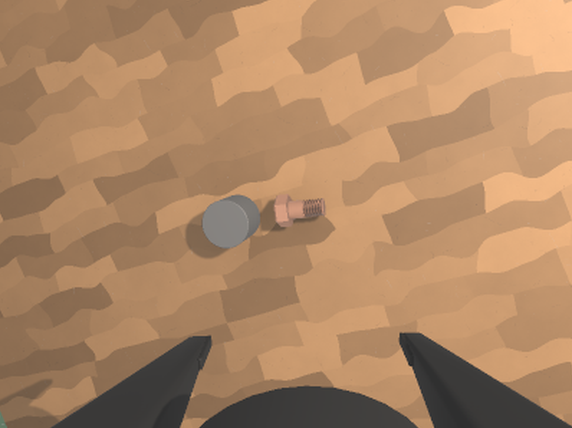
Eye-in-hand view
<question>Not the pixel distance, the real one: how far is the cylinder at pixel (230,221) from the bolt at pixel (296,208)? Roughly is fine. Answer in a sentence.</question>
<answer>The distance from the cylinder at pixel (230,221) to the bolt at pixel (296,208) is 7 cm.</answer>
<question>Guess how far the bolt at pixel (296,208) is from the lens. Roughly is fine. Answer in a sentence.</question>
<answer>The z-distance from the camera to the bolt at pixel (296,208) is 45 cm.</answer>
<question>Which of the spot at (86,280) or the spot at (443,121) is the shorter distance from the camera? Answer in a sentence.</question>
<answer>Between the spot at (86,280) and the spot at (443,121), the one more in the foreground is the spot at (443,121).</answer>
